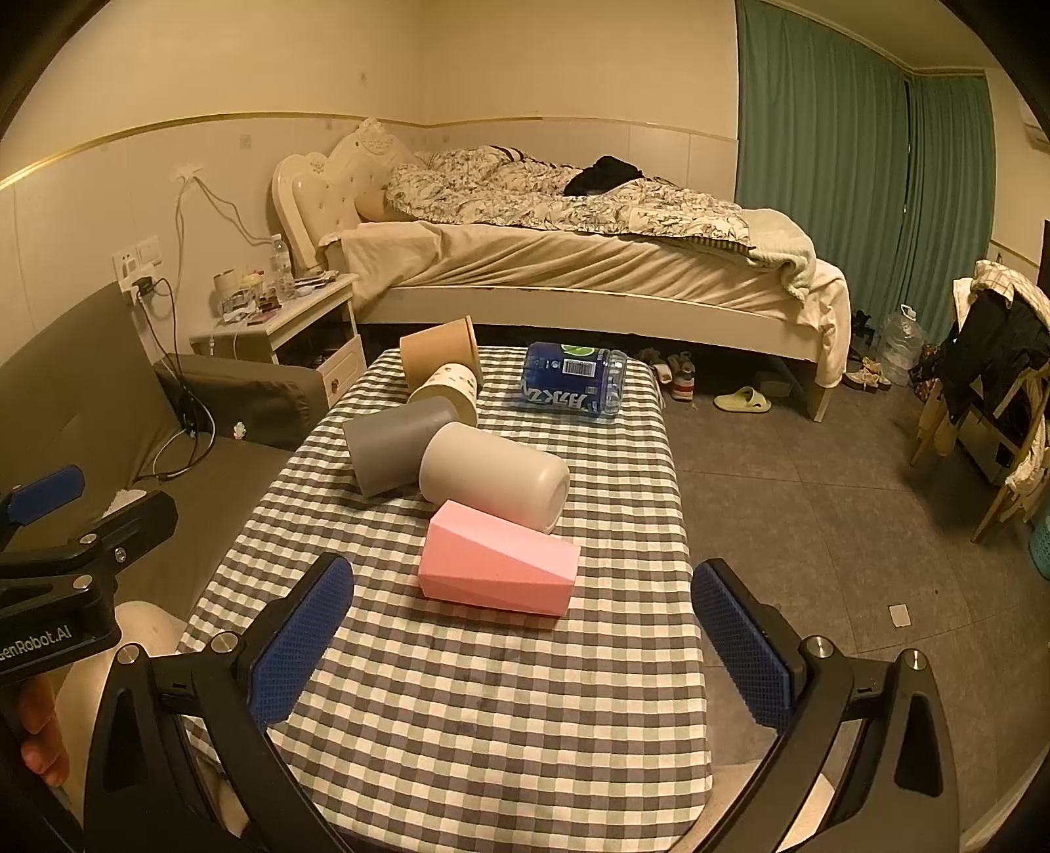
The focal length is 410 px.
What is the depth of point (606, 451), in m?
0.403
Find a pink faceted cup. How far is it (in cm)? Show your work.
Position in the image: (499, 563)
Edges: (424, 546), (575, 580)
Apparent size = √((575 − 424)² + (580 − 546)²) = 155 px
Physical size ≈ 9.6 cm
Depth = focal length × physical size ÷ apparent size = 410 × 9.6 ÷ 155 = 25.4 cm
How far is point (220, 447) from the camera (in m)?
0.725
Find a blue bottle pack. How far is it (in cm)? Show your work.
Position in the image: (574, 386)
Edges: (522, 370), (622, 387)
Apparent size = √((622 − 522)² + (387 − 370)²) = 101 px
Physical size ≈ 11.0 cm
Depth = focal length × physical size ÷ apparent size = 410 × 11.0 ÷ 101 = 44.7 cm
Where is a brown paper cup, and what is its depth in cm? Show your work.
Position in the image: (436, 351)
Edges: (402, 365), (477, 350)
Apparent size = √((477 − 402)² + (365 − 350)²) = 76 px
Physical size ≈ 8.8 cm
Depth = focal length × physical size ÷ apparent size = 410 × 8.8 ÷ 76 = 47.5 cm
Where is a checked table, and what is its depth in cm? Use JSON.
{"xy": [499, 695], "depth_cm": 21.7}
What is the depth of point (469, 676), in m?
0.227
